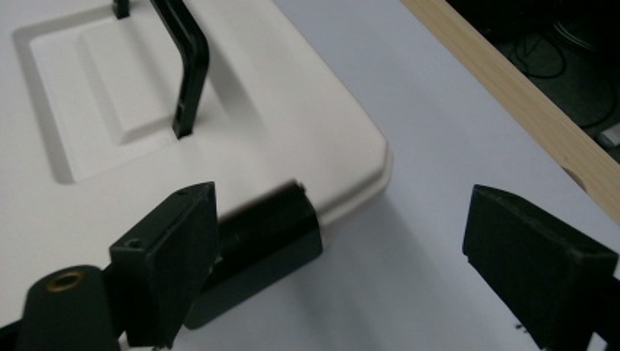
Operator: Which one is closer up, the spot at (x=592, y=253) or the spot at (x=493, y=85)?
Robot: spot at (x=592, y=253)
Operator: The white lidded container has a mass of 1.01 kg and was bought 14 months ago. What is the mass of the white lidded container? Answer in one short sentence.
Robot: The white lidded container has a mass of 1.01 kg.
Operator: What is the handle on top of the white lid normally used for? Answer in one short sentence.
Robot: It is used for lifting or carrying the thing it is attached to.
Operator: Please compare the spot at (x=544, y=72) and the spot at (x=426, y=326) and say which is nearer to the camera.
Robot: spot at (x=426, y=326)
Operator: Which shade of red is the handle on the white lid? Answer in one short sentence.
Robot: The handle is not red; it is black.
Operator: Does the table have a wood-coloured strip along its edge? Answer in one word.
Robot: Yes
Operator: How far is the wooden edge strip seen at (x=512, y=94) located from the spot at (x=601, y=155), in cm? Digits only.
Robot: 12.5
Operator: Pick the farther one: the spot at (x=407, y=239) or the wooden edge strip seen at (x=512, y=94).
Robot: wooden edge strip seen at (x=512, y=94)
